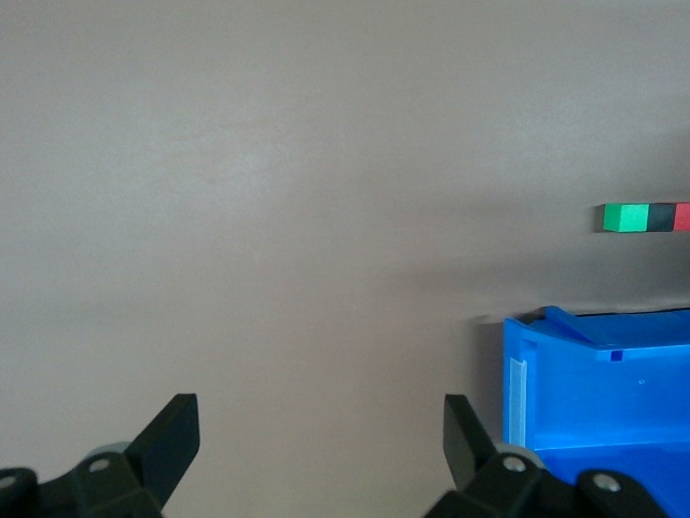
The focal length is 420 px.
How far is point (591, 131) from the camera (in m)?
0.538
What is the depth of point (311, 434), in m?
0.618
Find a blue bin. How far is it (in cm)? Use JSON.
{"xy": [597, 387], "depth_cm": 59.6}
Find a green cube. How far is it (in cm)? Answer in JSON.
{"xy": [621, 216], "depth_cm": 52.7}
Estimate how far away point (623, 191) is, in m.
0.551
